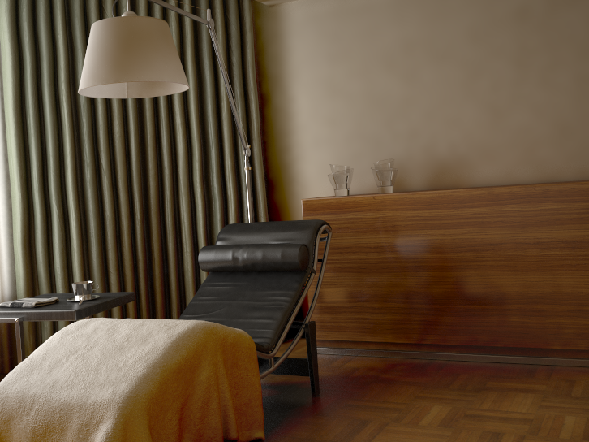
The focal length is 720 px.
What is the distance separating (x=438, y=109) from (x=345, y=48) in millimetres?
709

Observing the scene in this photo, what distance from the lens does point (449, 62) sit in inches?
164

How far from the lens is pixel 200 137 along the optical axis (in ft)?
14.4

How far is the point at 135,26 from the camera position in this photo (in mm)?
2731

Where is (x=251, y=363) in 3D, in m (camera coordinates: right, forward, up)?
(-0.17, 2.80, -0.55)

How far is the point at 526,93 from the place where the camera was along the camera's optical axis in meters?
4.00

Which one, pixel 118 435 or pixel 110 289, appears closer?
pixel 118 435

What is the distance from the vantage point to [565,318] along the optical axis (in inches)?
141

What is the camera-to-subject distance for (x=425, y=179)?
14.0 feet

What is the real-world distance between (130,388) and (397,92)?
270 centimetres

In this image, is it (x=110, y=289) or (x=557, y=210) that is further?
(x=110, y=289)

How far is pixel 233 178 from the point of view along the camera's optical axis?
4.43 metres

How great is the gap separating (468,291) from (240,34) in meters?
2.13

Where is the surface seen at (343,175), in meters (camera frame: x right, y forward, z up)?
(0.28, 4.14, 0.26)

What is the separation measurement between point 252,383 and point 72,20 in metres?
2.51

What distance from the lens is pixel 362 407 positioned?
3.16 metres

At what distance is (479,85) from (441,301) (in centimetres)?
125

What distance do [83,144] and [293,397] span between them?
192cm

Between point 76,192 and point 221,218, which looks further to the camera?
point 221,218

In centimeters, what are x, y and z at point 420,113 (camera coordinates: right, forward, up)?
(75, 426, 64)

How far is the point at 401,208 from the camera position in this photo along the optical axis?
3902 mm

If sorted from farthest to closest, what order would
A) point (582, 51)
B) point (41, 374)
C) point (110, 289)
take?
point (110, 289)
point (582, 51)
point (41, 374)

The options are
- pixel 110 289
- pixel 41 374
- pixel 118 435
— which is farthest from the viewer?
pixel 110 289
